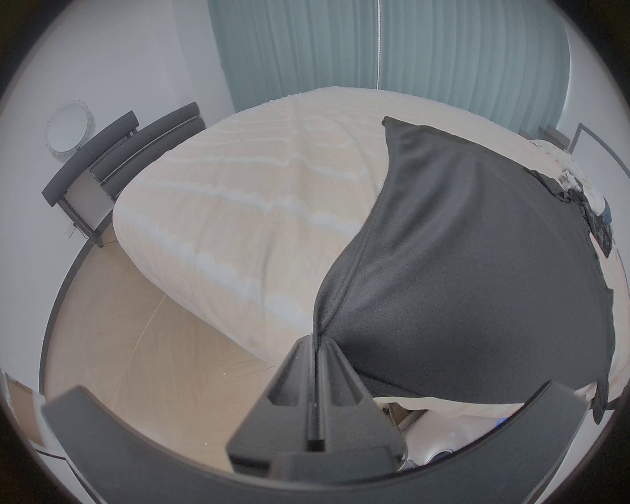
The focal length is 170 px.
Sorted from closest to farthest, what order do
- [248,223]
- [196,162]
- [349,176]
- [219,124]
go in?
[248,223] < [349,176] < [196,162] < [219,124]

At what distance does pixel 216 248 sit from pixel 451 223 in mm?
194

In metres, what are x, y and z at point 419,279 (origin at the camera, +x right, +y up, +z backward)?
(0.065, -0.017, -0.095)

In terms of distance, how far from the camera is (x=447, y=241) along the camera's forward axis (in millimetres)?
106

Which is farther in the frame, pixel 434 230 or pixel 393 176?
pixel 393 176

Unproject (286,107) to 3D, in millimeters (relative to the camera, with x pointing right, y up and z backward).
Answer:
(-87, 454, -429)

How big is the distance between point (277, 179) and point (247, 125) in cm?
31.3

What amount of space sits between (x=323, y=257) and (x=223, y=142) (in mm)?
352

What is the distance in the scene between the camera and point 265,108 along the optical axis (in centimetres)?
46.1

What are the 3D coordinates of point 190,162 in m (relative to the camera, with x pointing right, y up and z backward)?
(-0.231, 0.168, -0.252)

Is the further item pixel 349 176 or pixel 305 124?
pixel 305 124

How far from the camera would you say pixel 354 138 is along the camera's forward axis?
23.1cm

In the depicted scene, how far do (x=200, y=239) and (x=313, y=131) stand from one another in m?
0.259

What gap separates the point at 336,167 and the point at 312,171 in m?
0.030

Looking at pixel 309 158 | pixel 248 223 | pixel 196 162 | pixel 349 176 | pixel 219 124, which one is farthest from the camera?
pixel 219 124

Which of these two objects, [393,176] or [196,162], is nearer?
[393,176]

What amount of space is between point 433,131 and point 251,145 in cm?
32.4

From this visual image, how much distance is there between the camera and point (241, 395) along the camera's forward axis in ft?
1.254

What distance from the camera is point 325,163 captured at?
188 millimetres

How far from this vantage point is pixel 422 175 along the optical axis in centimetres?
15.4

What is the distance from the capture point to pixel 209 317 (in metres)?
0.136

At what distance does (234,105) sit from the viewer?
5.037 feet

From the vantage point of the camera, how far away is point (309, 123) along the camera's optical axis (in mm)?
292
